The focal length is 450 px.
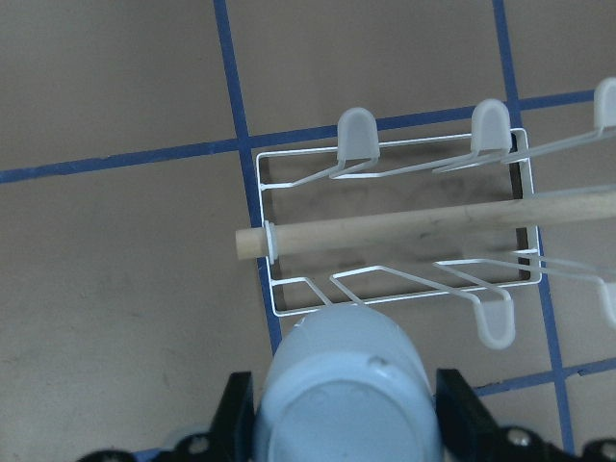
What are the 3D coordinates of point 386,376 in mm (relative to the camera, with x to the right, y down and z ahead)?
(22, 42, 127)

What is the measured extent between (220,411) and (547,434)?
1.231 feet

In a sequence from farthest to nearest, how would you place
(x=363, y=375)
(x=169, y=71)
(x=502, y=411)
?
(x=502, y=411) → (x=169, y=71) → (x=363, y=375)

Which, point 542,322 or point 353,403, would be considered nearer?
point 353,403

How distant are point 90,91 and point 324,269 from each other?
0.776ft

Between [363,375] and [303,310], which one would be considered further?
[303,310]

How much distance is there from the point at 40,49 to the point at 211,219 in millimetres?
190

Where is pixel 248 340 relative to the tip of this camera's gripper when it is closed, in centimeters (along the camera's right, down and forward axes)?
(-6.2, 3.2, 20.8)

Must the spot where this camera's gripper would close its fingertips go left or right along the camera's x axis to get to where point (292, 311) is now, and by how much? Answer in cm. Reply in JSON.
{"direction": "left", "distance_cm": 2.6}

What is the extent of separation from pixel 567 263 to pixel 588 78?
0.16 m

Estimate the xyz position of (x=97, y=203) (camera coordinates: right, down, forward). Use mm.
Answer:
(-170, -22, 358)

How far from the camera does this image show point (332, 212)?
0.37 m

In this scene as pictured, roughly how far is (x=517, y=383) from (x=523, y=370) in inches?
0.50

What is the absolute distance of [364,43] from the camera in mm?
376

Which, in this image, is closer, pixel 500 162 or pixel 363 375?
pixel 363 375

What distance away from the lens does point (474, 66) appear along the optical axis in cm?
38.4

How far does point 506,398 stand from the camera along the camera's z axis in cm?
38.7

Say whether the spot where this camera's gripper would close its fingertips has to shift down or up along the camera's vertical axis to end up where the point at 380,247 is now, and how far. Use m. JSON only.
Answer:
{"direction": "up", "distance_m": 0.044}

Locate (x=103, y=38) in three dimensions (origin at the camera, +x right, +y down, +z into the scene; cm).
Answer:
(-16.6, -15.4, 35.8)

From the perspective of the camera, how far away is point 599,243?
39.3 cm

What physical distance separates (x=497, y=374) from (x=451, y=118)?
0.734 feet

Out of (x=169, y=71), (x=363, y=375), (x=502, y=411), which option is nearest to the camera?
(x=363, y=375)

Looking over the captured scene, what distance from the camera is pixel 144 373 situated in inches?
14.20

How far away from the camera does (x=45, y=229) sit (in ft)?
1.16

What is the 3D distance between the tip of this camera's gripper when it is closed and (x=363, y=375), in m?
0.04

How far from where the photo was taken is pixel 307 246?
19.8 centimetres

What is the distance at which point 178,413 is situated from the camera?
0.36 m
